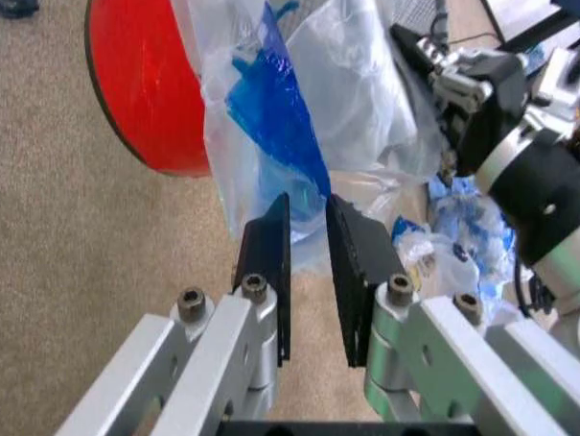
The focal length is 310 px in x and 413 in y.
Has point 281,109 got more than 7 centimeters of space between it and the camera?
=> Yes
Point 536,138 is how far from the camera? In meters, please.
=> 0.215
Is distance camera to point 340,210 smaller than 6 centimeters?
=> No
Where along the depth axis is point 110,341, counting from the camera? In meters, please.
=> 0.392
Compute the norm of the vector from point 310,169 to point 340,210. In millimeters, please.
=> 17
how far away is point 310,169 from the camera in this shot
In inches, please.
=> 4.9
